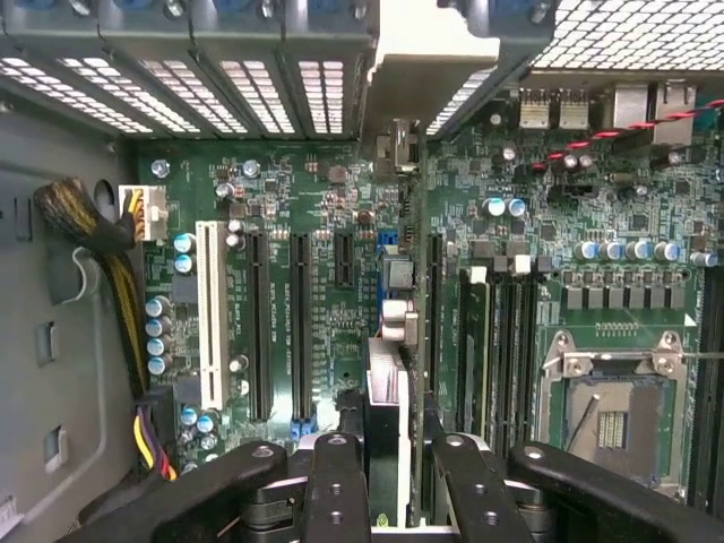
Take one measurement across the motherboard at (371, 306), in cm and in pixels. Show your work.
Real size ~ 26.9 cm
Opposite edges: (148, 301), (700, 314)
Apparent size = sqrt((700 - 148)**2 + (314 - 301)**2) = 552 px
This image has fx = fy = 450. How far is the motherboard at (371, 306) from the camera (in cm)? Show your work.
Distance from the camera = focal length * real size / apparent size = 450 * 26.9 / 552 = 21.9 cm
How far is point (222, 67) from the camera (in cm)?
11.7
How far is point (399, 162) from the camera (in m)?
0.127
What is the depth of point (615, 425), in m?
0.224
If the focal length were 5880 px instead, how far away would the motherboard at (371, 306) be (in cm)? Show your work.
Distance from the camera = focal length * real size / apparent size = 5880 * 26.9 / 552 = 286.5 cm
